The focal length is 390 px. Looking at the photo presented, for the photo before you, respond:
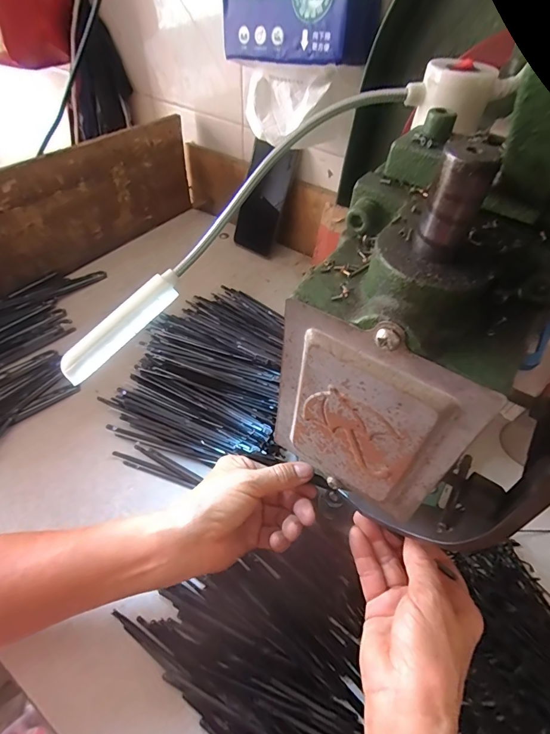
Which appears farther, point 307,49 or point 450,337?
point 307,49

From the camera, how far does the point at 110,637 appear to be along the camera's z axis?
0.974 ft

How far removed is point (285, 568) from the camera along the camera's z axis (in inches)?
13.12

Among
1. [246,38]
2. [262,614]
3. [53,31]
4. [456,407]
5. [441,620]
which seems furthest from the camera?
[53,31]

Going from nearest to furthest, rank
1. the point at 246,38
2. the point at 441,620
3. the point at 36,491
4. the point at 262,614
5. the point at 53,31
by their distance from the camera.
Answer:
the point at 441,620 < the point at 262,614 < the point at 36,491 < the point at 246,38 < the point at 53,31

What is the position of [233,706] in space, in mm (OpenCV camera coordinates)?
(-29, 234, 270)

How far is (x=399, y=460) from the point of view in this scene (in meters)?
0.178

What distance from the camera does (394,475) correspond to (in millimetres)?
188

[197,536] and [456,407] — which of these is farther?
[197,536]

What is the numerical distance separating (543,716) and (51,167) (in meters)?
0.718

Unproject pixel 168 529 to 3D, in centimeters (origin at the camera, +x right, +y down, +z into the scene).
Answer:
(-7.1, 10.7, 25.9)

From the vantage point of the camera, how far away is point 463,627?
23.7 centimetres

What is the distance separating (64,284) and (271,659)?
0.509 m

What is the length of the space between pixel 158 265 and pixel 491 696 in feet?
2.225

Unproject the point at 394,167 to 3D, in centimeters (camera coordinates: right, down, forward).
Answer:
(5.5, -9.1, 17.9)

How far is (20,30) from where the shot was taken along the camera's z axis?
54.4 cm

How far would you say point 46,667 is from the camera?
281 mm

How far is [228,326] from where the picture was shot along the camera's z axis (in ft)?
1.657

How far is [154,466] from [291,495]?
6.04 inches

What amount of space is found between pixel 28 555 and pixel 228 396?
0.218 metres

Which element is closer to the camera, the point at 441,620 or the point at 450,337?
the point at 450,337

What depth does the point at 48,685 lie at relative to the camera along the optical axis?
0.275 m
